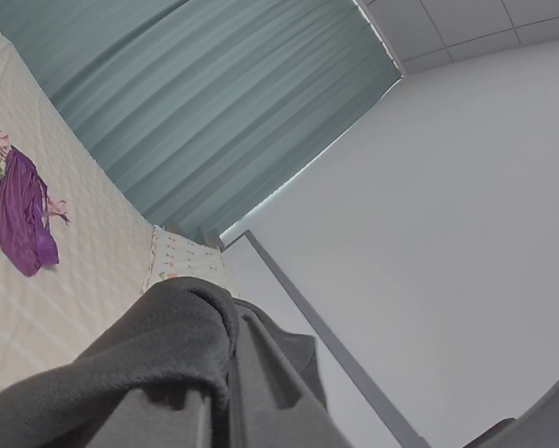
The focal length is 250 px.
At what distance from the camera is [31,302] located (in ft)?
1.200

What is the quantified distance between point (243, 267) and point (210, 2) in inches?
74.04

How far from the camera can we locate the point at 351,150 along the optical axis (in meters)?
1.759

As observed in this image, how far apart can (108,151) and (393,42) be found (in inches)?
103.43

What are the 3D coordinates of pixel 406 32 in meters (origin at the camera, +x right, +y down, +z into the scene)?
(1.195, -1.560, 1.766)

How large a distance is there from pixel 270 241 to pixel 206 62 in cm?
133.1

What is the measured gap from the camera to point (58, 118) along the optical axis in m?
0.972

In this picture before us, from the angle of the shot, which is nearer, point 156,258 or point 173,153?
point 156,258

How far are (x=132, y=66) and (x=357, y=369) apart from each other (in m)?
2.021

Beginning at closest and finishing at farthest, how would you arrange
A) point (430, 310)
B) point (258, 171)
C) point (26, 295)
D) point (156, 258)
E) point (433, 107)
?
point (26, 295)
point (430, 310)
point (156, 258)
point (433, 107)
point (258, 171)

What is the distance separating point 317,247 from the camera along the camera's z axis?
3.831 feet

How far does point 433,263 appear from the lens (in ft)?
2.504

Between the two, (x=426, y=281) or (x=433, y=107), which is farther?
(x=433, y=107)

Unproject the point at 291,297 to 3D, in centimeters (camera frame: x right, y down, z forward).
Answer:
(5.1, 28.2, 98.9)

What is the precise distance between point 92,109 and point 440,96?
7.947 ft

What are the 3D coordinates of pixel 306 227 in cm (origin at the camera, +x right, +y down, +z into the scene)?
(14.1, 1.7, 134.9)

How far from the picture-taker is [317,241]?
1202 millimetres

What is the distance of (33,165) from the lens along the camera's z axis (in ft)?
1.699

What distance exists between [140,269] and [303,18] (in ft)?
7.087

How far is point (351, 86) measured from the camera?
2.018m

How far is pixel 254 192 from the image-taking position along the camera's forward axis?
6.522 ft

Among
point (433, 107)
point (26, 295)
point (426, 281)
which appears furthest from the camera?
point (433, 107)

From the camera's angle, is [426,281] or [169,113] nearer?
[426,281]
